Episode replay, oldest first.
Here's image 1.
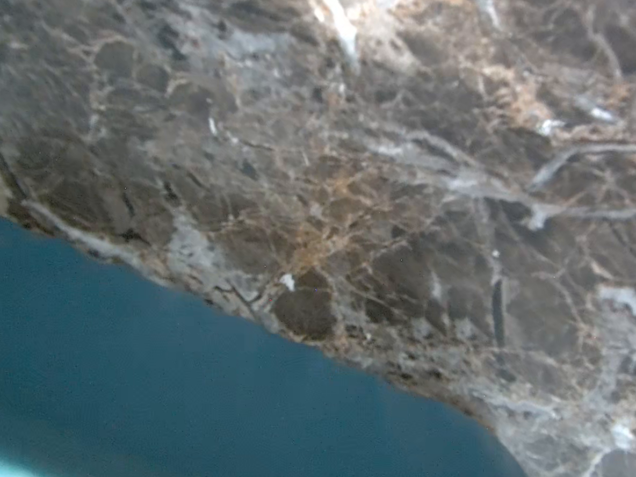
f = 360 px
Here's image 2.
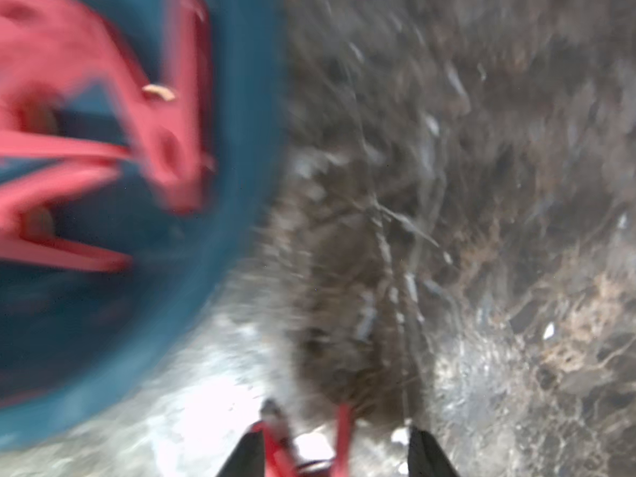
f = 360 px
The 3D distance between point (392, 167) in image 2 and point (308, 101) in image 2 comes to 3 cm.
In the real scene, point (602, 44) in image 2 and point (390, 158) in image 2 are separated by 7 cm, point to point.
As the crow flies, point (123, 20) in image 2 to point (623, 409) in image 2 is 19 cm.
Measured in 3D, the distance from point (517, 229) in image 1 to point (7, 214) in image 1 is 13 cm.
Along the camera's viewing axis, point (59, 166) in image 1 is 9 cm out.
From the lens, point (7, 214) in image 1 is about 10 cm away.
